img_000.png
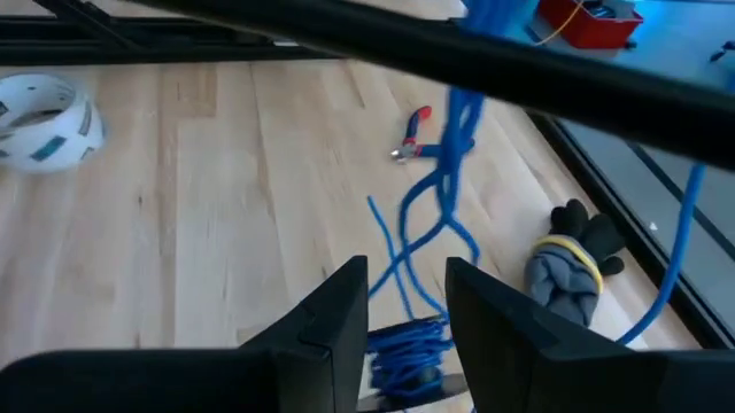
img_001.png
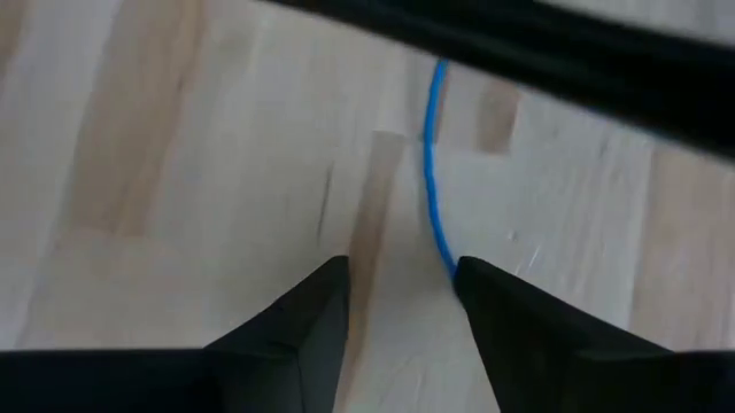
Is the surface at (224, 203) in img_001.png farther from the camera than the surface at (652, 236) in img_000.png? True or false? false
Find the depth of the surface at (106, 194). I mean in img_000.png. 34.2 cm
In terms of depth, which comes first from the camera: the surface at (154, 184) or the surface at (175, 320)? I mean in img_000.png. the surface at (175, 320)
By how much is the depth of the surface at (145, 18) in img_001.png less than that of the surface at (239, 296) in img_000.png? 18.7 cm
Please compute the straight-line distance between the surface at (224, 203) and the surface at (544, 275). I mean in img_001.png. 9.9 cm
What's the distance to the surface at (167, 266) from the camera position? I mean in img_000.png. 31.0 cm
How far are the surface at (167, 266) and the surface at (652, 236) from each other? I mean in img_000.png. 48.0 cm
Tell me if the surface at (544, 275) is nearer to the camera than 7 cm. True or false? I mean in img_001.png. false
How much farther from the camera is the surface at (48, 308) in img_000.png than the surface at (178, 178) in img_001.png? 16.4 cm
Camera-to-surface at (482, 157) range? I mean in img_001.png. 11.3 cm
